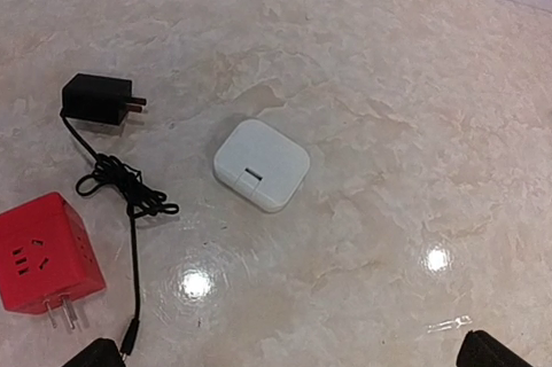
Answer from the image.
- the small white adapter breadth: 0.064 m
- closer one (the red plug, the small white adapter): the red plug
